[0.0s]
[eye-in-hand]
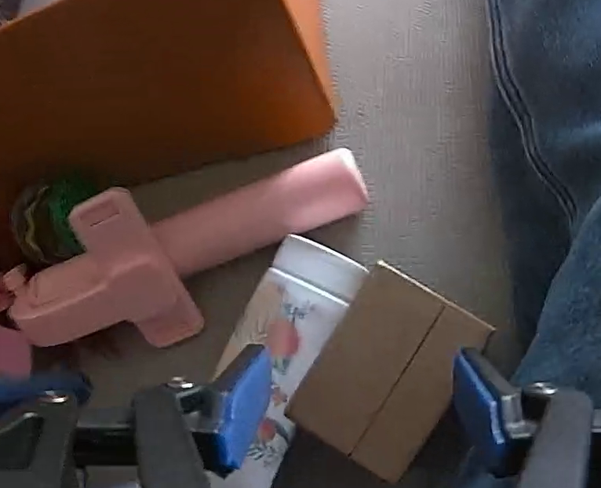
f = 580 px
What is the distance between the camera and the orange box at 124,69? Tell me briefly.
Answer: Around 21.7 centimetres.
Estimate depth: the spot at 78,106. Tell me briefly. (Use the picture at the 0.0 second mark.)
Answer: Roughly 23.3 centimetres from the viewpoint.
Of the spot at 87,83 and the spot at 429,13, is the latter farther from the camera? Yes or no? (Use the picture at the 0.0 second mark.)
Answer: Yes
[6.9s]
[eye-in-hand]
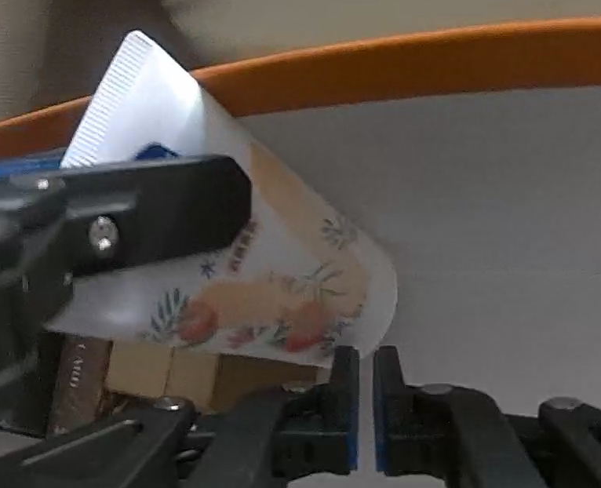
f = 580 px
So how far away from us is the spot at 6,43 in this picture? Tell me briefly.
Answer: It's roughly 33.0 centimetres from the lens.
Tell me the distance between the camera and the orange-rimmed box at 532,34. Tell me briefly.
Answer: That's 8.4 centimetres.
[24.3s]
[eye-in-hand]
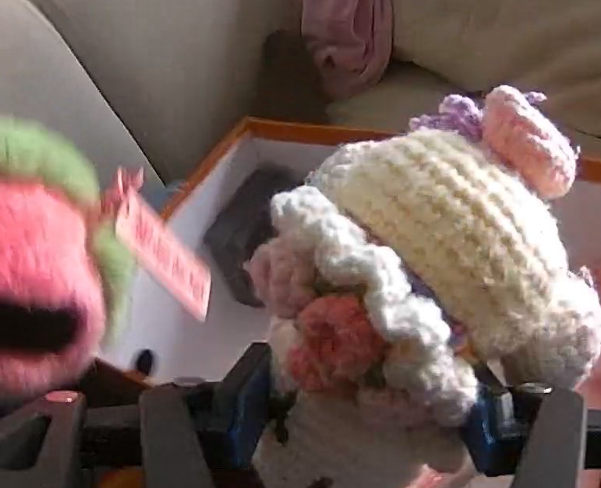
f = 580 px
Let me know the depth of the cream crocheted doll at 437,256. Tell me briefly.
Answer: 10.6 centimetres from the camera.
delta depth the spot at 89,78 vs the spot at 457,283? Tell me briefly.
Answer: Roughly 42.6 centimetres farther from the camera.
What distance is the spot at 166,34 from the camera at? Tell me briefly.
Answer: Close to 56.2 centimetres.
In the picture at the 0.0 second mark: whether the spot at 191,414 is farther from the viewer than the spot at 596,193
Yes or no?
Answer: No
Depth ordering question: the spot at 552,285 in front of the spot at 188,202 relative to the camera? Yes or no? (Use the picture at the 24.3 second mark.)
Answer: Yes
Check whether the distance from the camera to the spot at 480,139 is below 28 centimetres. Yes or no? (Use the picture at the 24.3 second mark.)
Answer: Yes
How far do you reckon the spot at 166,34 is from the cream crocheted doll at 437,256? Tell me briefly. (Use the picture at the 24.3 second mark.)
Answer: I'd say 52.9 centimetres.
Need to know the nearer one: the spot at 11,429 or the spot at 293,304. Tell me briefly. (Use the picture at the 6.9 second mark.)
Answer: Pretty sure it's the spot at 293,304.
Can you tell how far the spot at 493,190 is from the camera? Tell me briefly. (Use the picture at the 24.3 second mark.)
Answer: Looks like 10.7 centimetres.
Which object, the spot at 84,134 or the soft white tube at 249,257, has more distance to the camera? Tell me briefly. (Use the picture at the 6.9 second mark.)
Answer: The soft white tube at 249,257 is further.
